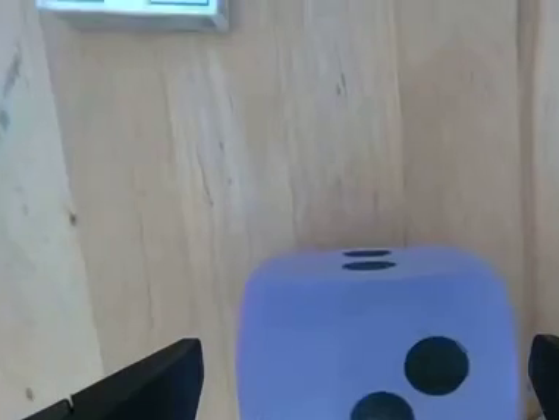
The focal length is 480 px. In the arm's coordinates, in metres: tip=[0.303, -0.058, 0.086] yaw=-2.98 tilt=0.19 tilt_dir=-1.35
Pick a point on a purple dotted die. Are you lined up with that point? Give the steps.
Purple dotted die: at (377, 385)
Where the gripper would land: (358, 332)
Offset right in the picture ≈ 0.005 m
Offset up in the picture ≈ -0.014 m
Picture right, in the arm's axes = (cos(yaw), sin(yaw)) = (cos(-2.98), sin(-2.98)) = (-0.987, -0.161)
Picture up, in the arm's axes = (-sin(yaw), cos(yaw)) = (0.161, -0.987)
Move = offset right · picture right + offset up · picture up = 0.005 · (-0.987, -0.161) + (-0.014) · (0.161, -0.987) = (-0.007, 0.013) m
New position = tip + move = (0.303, -0.058) + (-0.007, 0.013) = (0.296, -0.045) m
Distance to move = √((-0.007)² + 0.013²) = 0.015 m
Lined up (within 0.02 m)? 0.015 < 0.02, so yes
